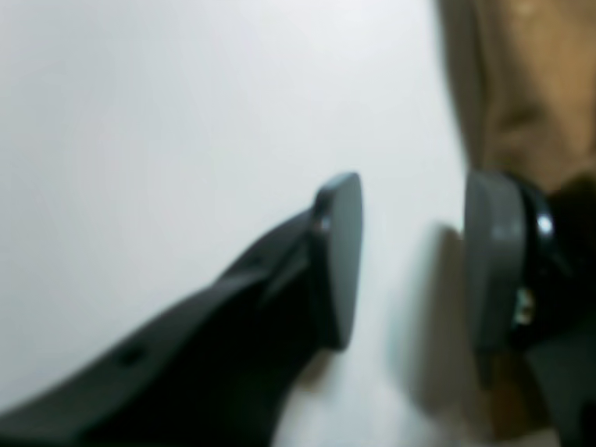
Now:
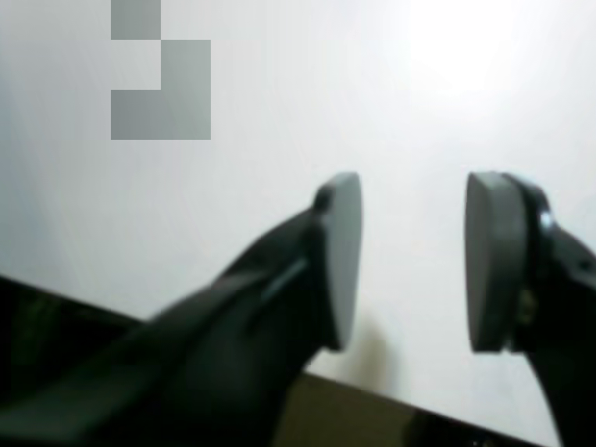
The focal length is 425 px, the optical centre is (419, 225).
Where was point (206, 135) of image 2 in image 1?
out of view
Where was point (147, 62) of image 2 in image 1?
out of view
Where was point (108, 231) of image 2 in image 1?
out of view
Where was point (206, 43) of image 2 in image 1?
out of view
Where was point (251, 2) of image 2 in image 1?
out of view
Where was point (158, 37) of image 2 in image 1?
out of view
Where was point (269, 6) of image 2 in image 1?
out of view
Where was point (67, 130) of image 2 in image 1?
out of view
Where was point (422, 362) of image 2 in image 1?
hidden
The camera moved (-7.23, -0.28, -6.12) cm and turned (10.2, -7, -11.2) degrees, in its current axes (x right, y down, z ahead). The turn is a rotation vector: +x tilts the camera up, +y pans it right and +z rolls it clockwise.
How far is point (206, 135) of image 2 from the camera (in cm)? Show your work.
Match in image 1: out of view, so can't triangulate
Estimated depth ≈ 17.3 cm
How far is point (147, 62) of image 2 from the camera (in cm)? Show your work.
Match in image 1: out of view, so can't triangulate
Estimated depth ≈ 17.2 cm
